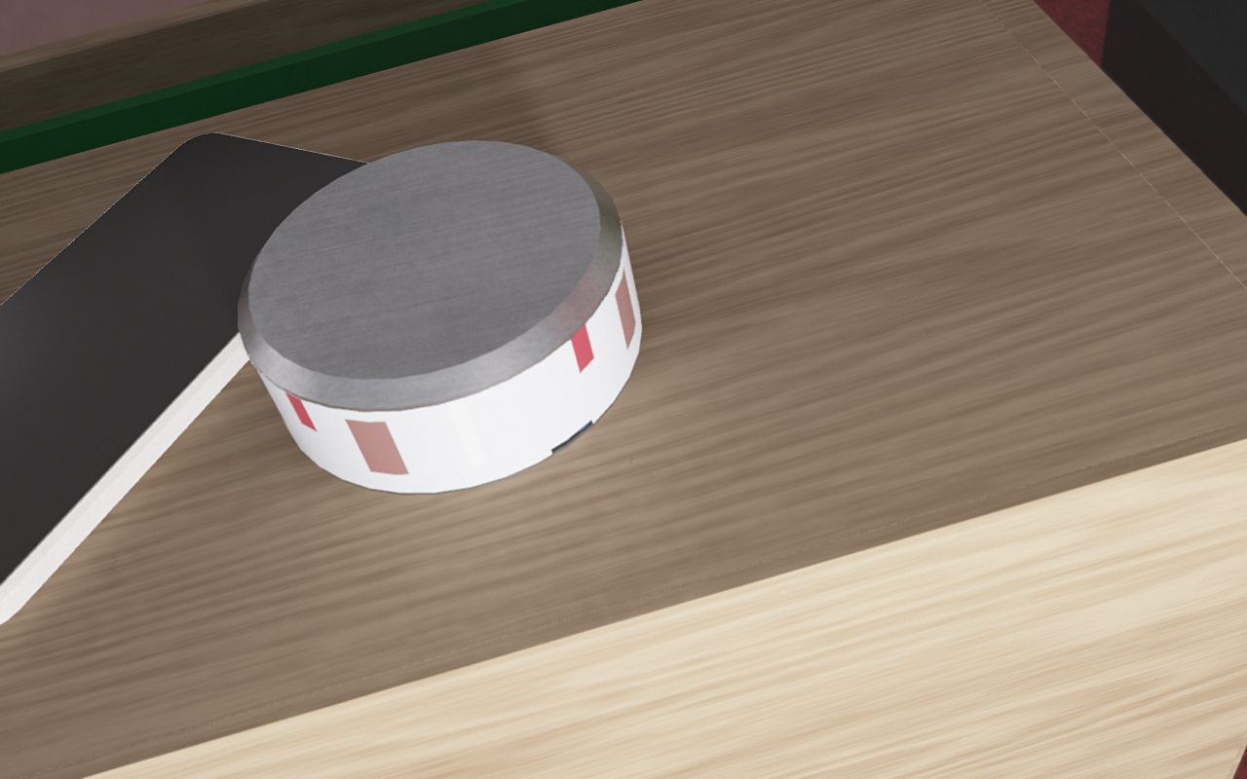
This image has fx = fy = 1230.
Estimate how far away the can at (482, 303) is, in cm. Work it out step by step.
True size ≈ 7.9 cm
Opposite edges: (265, 387), (626, 248)
Apparent size = √((626 - 265)² + (387 - 248)²) = 387 px
Depth = focal length · true size / apparent size = 1230 · 7.9 / 387 = 25.1 cm
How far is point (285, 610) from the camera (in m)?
0.247
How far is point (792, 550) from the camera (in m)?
0.236
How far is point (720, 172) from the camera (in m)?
0.321
